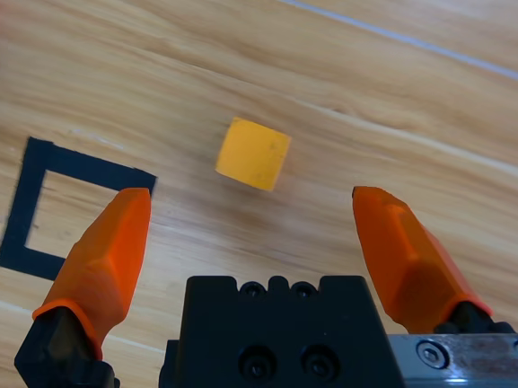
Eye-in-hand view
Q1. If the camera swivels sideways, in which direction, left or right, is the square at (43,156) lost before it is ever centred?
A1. right

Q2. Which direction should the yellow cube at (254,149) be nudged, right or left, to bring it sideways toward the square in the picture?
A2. left

